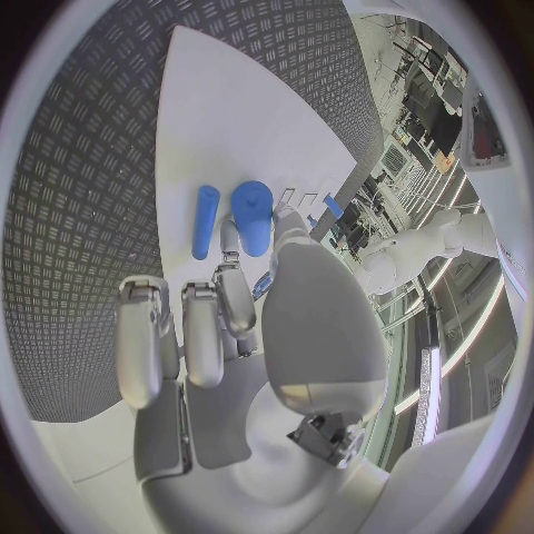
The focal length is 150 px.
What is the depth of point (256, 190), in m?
0.115
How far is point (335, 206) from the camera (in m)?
0.257
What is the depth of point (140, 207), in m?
0.072
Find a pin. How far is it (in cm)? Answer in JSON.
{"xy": [205, 220], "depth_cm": 9.7}
